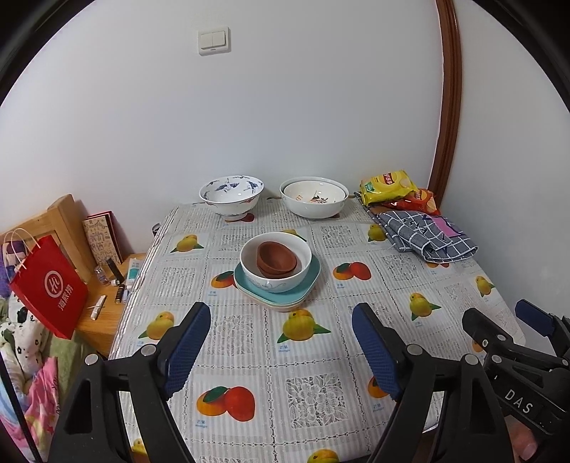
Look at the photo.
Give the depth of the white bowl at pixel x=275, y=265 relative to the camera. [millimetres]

Its depth is about 384mm.

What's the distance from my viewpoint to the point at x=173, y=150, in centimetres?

About 57.7cm from the camera.

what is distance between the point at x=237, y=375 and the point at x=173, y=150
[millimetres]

Roughly 637mm.

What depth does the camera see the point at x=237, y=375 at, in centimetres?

Roughly 27.7cm.

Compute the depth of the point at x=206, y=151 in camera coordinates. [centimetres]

Looks like 59.7cm.

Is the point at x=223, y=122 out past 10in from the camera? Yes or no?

Yes.

